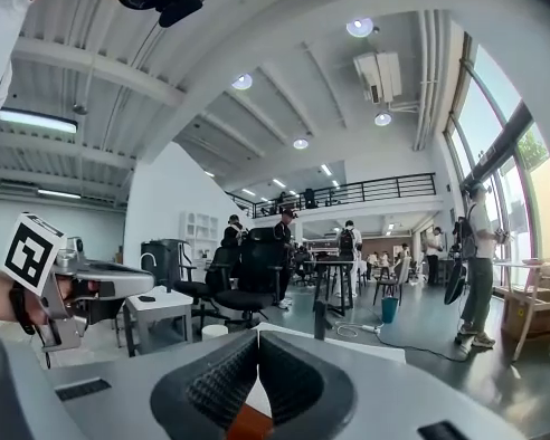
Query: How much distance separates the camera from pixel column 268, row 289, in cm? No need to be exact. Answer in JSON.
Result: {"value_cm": 169}
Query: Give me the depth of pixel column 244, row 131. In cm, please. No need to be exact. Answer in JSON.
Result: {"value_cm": 718}
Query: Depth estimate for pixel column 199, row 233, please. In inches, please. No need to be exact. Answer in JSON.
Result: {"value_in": 160}
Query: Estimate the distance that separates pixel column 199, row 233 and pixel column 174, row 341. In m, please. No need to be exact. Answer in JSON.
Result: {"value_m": 3.35}
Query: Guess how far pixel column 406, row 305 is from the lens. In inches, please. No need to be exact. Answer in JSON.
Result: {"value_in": 95}
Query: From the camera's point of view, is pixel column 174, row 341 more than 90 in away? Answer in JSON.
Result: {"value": false}
